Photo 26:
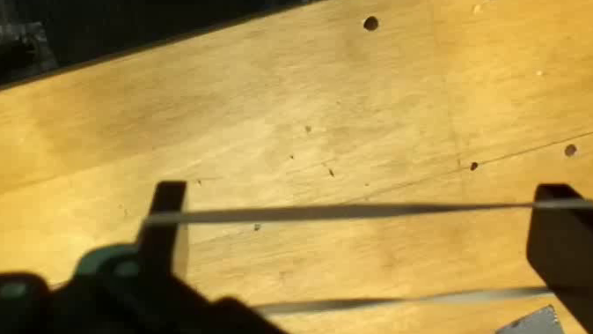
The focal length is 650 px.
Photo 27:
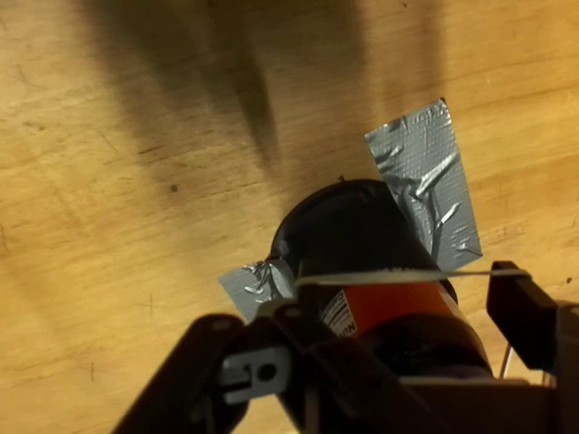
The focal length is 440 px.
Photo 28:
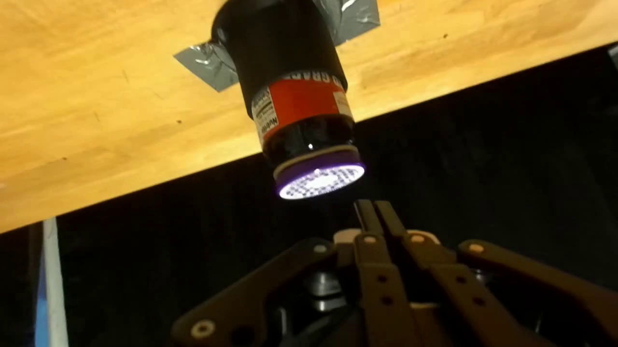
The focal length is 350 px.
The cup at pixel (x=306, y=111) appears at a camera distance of 0.237 meters.
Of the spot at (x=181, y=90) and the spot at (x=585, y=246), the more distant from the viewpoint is the spot at (x=585, y=246).
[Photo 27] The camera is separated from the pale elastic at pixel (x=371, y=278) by 0.204 meters.
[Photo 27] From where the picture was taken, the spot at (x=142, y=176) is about 0.242 meters away.
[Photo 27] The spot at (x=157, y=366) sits 0.315 meters from the camera.
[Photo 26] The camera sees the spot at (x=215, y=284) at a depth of 0.484 meters.
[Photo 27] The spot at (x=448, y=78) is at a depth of 0.235 meters.
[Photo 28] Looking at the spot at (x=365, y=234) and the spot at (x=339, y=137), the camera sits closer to the spot at (x=365, y=234).
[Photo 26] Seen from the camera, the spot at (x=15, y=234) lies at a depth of 0.449 meters.
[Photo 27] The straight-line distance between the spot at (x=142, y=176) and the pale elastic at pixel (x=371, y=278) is 0.132 meters.
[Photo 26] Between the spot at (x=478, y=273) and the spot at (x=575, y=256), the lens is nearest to the spot at (x=575, y=256).
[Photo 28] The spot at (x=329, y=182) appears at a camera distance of 0.255 meters.
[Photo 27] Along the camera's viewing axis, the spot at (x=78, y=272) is 0.267 meters out.
